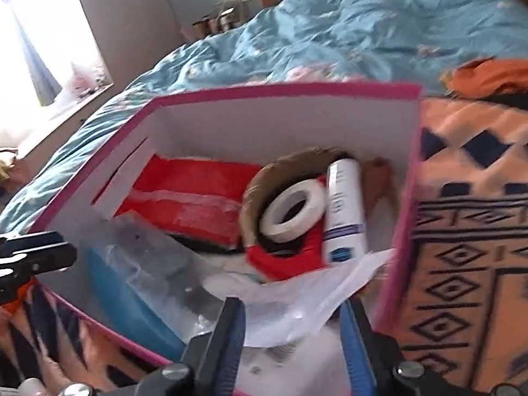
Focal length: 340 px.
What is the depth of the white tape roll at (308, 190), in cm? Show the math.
True span ≈ 5.9 cm
Edge pixels: (268, 238), (321, 185)
Span in the image = √((321 - 268)² + (238 - 185)²) = 75 px
Distance = focal length × true span / span in the image = 340 × 5.9 / 75 = 26.7 cm
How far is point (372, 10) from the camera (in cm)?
112.8
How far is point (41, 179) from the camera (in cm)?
83.7
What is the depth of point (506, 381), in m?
0.171
